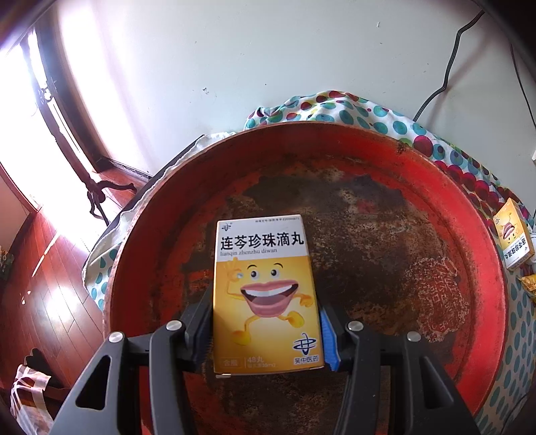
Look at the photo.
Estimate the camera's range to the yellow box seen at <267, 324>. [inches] 3.5in.
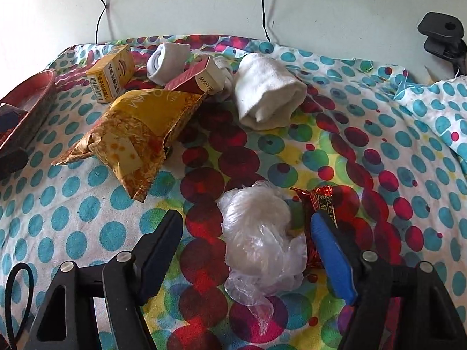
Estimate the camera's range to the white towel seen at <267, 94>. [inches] 6.8in.
